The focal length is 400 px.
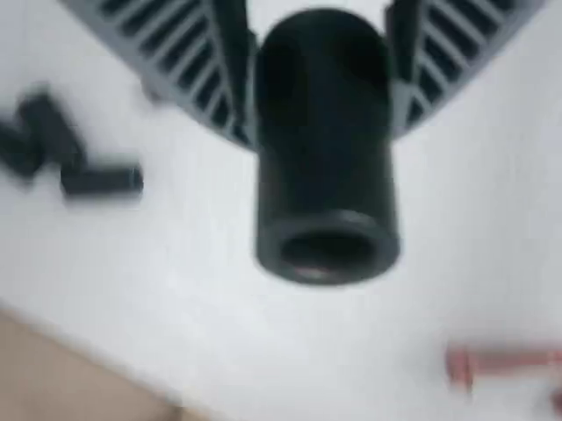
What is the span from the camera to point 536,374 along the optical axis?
30.3cm

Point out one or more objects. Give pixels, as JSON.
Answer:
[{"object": "sleeve", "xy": [325, 148]}]

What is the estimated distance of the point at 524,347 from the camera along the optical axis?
0.311 m

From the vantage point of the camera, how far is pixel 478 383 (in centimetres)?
31.0
